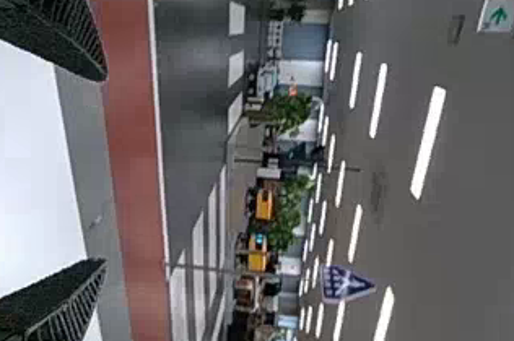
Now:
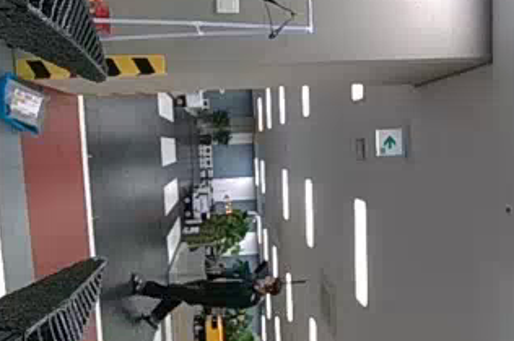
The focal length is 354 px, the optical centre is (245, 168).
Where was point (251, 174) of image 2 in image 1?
[321, 58]
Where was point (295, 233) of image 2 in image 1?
[358, 122]
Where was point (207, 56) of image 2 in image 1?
out of view
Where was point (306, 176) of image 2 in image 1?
[382, 61]
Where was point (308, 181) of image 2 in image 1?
[383, 66]
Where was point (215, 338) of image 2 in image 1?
[264, 209]
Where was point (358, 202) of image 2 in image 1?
[438, 90]
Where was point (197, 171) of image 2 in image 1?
[265, 49]
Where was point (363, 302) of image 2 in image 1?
[416, 195]
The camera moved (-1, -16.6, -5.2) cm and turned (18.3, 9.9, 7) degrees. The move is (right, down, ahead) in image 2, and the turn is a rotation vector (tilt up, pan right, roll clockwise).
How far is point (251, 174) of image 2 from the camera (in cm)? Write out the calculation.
Match in image 1: (321, 58)
Lens distortion: small
Corrected for the turn = (321, 58) rotated by (-18.3, -9.9, -7) degrees = (250, 171)
Disparity in y = 171 - 174 = -3 px, too small to triangulate
Depth ≈ 1116.3 cm
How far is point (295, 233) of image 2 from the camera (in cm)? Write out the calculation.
Match in image 1: (358, 122)
Lens distortion: small
Corrected for the turn = (358, 122) rotated by (-18.3, -9.9, -7) degrees = (294, 226)
Disparity in y = 226 - 233 = -7 px, too small to triangulate
Depth ≈ 811.1 cm
